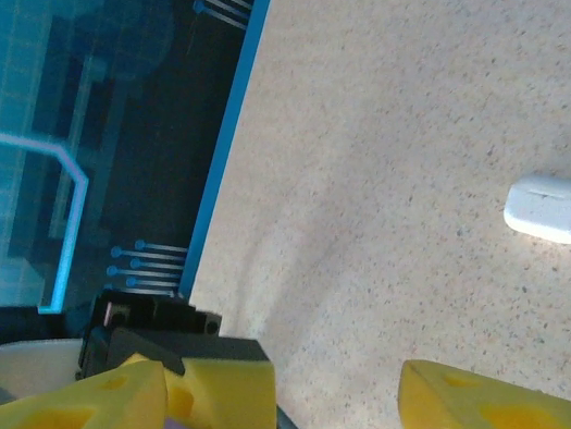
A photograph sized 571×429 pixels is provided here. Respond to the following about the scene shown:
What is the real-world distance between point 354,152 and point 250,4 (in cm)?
43.7

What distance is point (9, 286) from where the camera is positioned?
673mm

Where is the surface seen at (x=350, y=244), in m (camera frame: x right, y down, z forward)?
(0.074, 0.034, 0.483)

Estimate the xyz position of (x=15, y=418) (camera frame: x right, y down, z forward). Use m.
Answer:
(-0.042, 0.032, 0.065)

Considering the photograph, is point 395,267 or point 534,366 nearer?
point 534,366

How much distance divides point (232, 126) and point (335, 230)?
348 millimetres

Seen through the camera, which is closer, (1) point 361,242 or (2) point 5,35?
(1) point 361,242

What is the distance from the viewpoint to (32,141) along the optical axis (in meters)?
0.641

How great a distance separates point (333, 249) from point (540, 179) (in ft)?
0.777

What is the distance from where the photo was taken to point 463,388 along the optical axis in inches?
2.94

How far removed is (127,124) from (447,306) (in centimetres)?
57.7

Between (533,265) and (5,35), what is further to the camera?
(5,35)

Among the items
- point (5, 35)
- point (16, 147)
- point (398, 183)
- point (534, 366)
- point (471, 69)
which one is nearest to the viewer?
point (534, 366)

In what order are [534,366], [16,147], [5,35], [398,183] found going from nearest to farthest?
1. [534,366]
2. [398,183]
3. [5,35]
4. [16,147]

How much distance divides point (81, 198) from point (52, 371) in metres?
0.590

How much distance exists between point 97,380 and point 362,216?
41.7 centimetres

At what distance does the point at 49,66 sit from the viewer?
0.629 metres

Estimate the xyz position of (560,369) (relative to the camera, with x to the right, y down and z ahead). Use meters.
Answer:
(0.197, 0.111, 0.303)

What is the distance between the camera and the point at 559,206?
303 mm

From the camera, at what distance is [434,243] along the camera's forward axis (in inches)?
15.73

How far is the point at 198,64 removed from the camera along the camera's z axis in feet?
2.468

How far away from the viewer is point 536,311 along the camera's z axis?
1.057ft

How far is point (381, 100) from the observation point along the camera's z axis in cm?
48.2
